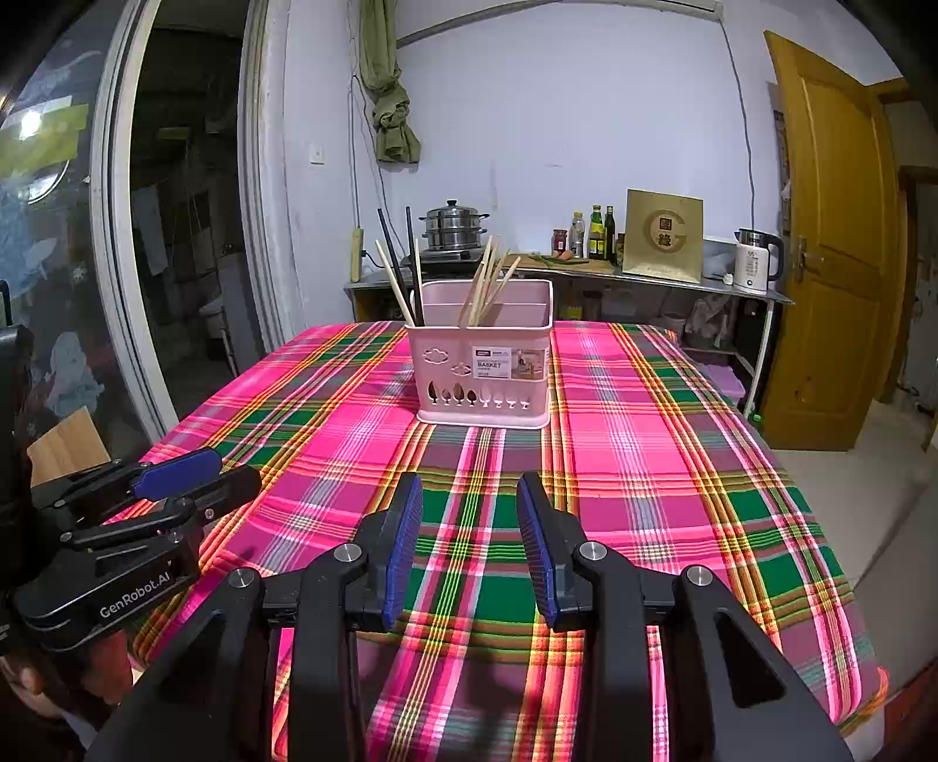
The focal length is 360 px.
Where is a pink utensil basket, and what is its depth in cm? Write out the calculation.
Position in the image: (486, 374)
Endpoints: (411, 351), (549, 354)
Size in the image = √((549 - 411)² + (354 - 351)²) = 138 px
True size ≈ 13.9 cm
Distance from the camera = focal length × true size / size in the image = 360 × 13.9 / 138 = 36.3 cm
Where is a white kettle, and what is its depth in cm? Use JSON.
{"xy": [750, 276], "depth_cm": 95.5}
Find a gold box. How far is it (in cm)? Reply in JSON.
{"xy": [662, 225], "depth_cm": 101.1}
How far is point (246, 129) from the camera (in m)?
0.91
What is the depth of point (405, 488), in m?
0.10
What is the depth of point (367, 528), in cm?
8.5
